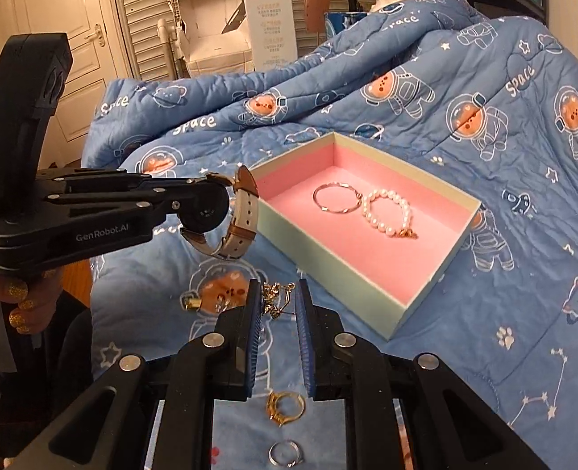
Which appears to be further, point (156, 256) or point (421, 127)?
point (421, 127)

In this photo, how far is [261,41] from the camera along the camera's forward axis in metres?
0.55

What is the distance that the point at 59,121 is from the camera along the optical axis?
151.5 centimetres

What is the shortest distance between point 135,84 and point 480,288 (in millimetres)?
559

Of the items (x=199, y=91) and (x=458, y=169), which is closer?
(x=458, y=169)

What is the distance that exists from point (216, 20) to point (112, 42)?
1.00 metres

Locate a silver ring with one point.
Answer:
(285,454)

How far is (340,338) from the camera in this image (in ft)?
0.26

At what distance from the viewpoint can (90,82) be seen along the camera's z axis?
4.736ft

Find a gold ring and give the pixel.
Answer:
(286, 408)

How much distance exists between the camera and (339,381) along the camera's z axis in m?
0.07

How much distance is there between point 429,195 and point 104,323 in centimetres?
34.0

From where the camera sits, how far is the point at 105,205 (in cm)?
10.5

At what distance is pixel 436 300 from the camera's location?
204 millimetres

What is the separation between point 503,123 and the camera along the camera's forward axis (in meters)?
0.28

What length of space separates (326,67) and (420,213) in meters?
0.28

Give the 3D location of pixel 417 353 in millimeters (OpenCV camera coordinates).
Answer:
(97, 90, 176)

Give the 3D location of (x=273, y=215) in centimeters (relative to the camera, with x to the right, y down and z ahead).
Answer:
(-1.3, -1.6, 22.8)
